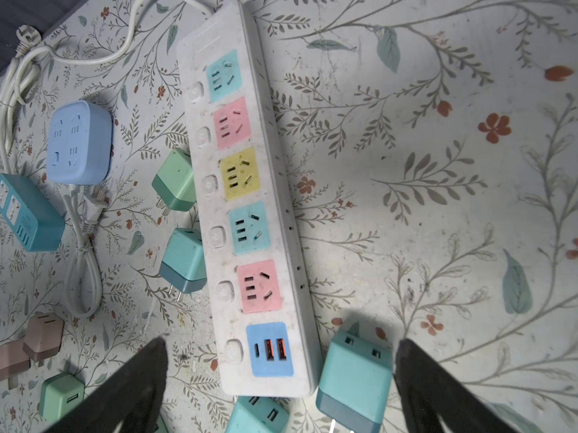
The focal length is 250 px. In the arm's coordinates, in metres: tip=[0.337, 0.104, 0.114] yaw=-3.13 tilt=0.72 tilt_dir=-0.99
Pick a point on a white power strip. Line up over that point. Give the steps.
White power strip: at (269, 350)
Going straight down, the gripper lands at: (337, 298)
Offset right in the picture ≈ -0.044 m
Offset up in the picture ≈ -0.033 m
Picture right, in the arm's axes = (cos(yaw), sin(yaw)) = (cos(-3.13), sin(-3.13)) = (-1.000, -0.012)
Picture up, in the arm's axes = (-sin(yaw), cos(yaw)) = (0.012, -1.000)
Move = offset right × picture right + offset up × picture up = -0.044 × (-1.000, -0.012) + (-0.033) × (0.012, -1.000) = (0.044, 0.034) m
New position = tip + move = (0.337, 0.104) + (0.044, 0.034) = (0.381, 0.138) m
Distance to move = √(0.044² + 0.034²) = 0.056 m
Lined up before moving (within 0.02 m)? 0.056 ≥ 0.02, so no
